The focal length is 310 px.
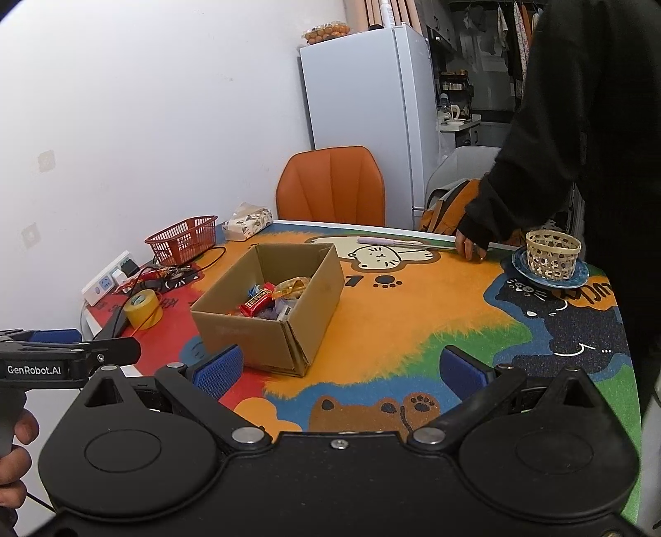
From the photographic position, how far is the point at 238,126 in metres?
1.07

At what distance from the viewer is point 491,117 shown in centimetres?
271.3

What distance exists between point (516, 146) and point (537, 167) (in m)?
0.05

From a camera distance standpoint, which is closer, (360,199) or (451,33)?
(360,199)

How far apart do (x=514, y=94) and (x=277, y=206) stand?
2872mm

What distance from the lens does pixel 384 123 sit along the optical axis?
4.003 feet

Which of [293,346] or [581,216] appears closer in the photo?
[293,346]

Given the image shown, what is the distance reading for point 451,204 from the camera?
37.80 inches

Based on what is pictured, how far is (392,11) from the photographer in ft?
3.60

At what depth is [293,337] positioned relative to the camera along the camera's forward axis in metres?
0.36

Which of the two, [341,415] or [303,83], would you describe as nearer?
[341,415]

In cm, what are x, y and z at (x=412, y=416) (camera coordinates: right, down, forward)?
(8.3, 16.3, 31.7)

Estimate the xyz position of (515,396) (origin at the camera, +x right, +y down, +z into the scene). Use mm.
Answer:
(50, 35, 72)

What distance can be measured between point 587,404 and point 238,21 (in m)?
1.45

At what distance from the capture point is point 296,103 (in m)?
1.30

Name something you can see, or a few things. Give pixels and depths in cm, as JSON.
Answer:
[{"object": "wicker cup", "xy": [552, 252], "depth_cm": 42.5}]

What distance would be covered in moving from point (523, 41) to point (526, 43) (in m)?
0.02

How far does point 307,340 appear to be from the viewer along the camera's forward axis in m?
0.39
